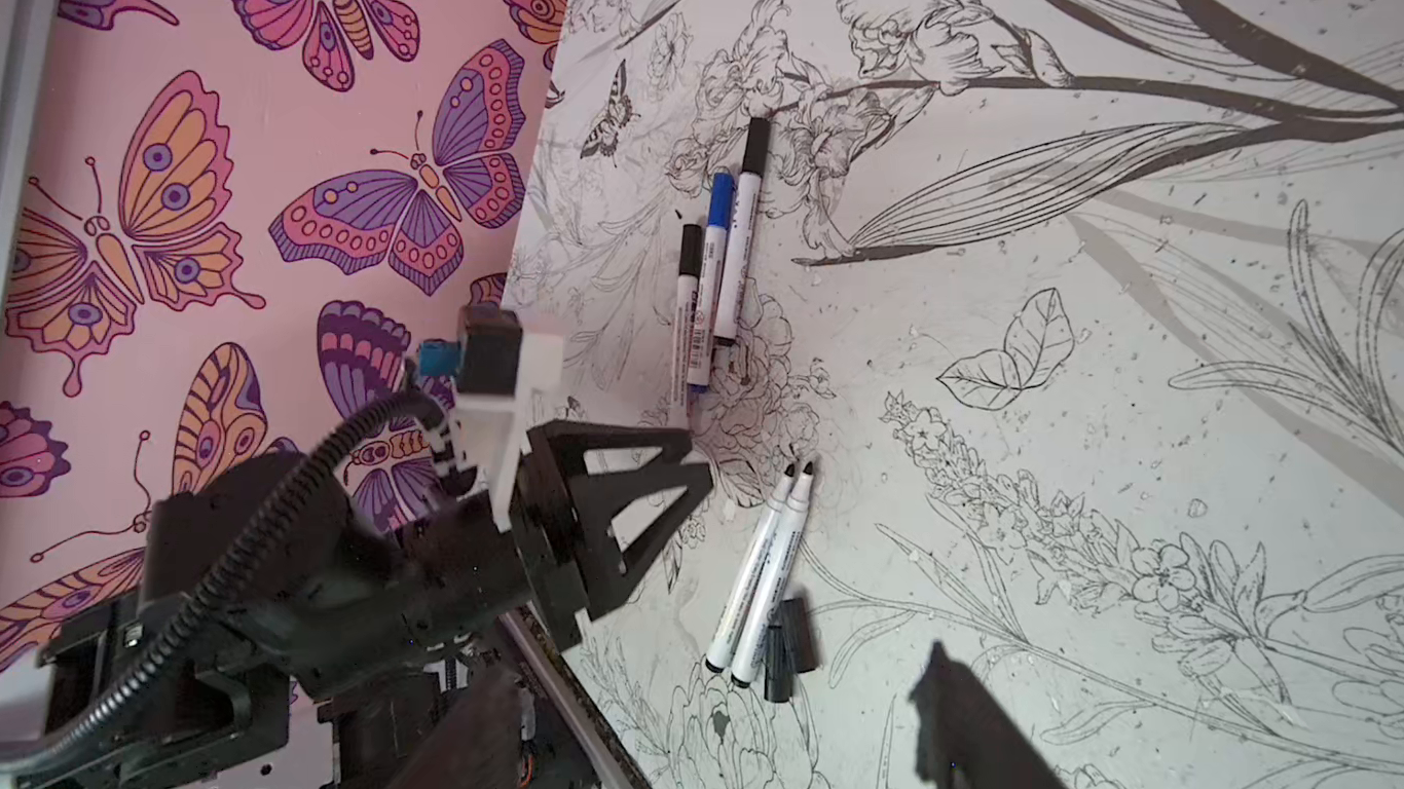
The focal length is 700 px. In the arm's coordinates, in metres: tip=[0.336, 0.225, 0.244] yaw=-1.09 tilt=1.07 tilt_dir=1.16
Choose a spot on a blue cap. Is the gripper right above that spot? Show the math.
Blue cap: pixel (726, 183)
Spot straight below the gripper: (1207, 592)
Offset right in the image ~ -0.228 m
Offset up in the image ~ 0.225 m
Image right, in the arm's axes = (cos(yaw), sin(yaw)) = (cos(-1.09), sin(-1.09)) = (0.462, -0.887)
Image up, in the arm's axes = (-sin(yaw), cos(yaw)) = (0.887, 0.462)
Move = offset right * image right + offset up * image up = -0.228 * (0.462, -0.887) + 0.225 * (0.887, 0.462) = (0.094, 0.306) m
Target = tip + move = (0.336, 0.225) + (0.094, 0.306) = (0.430, 0.531) m
Distance to move = sqrt(0.094**2 + 0.306**2) = 0.320 m
Lined up (within 0.02 m)? 0.320 >= 0.02, so no
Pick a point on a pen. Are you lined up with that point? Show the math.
Pen: pixel (773, 509)
Spot straight below the gripper: (1207, 592)
Offset right in the image ~ -0.199 m
Offset up in the image ~ 0.031 m
Image right, in the arm's axes = (cos(yaw), sin(yaw)) = (cos(-1.09), sin(-1.09)) = (0.462, -0.887)
Image up, in the arm's axes = (-sin(yaw), cos(yaw)) = (0.887, 0.462)
Move = offset right * image right + offset up * image up = -0.199 * (0.462, -0.887) + 0.031 * (0.887, 0.462) = (-0.064, 0.191) m
Target = tip + move = (0.336, 0.225) + (-0.064, 0.191) = (0.272, 0.416) m
Distance to move = sqrt((-0.064)**2 + 0.191**2) = 0.201 m
Lined up (within 0.02 m)? 0.201 >= 0.02, so no
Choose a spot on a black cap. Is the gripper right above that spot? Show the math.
Black cap: pixel (760, 123)
Spot straight below the gripper: (1207, 592)
Offset right in the image ~ -0.196 m
Offset up in the image ~ 0.252 m
Image right, in the arm's axes = (cos(yaw), sin(yaw)) = (cos(-1.09), sin(-1.09)) = (0.462, -0.887)
Image up, in the arm's axes = (-sin(yaw), cos(yaw)) = (0.887, 0.462)
Move = offset right * image right + offset up * image up = -0.196 * (0.462, -0.887) + 0.252 * (0.887, 0.462) = (0.133, 0.290) m
Target = tip + move = (0.336, 0.225) + (0.133, 0.290) = (0.469, 0.515) m
Distance to move = sqrt(0.133**2 + 0.290**2) = 0.319 m
Lined up (within 0.02 m)? 0.319 >= 0.02, so no
